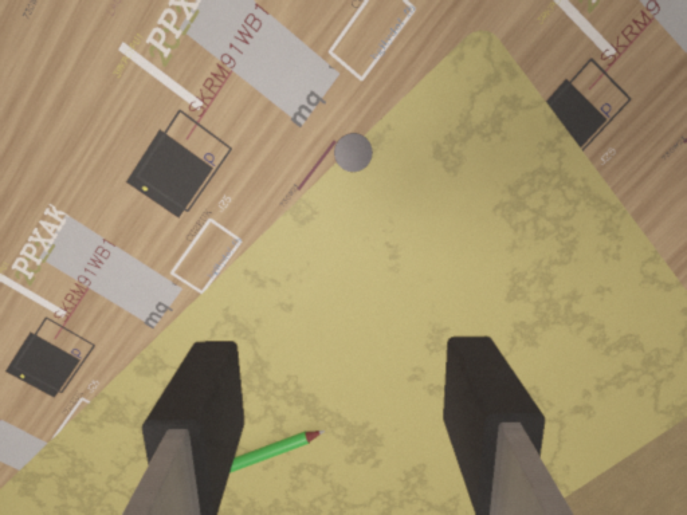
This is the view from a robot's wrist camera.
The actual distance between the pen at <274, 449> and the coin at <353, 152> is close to 23 cm.
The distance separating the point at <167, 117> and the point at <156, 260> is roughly 9 cm.
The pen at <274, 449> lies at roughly 36 cm from the camera.
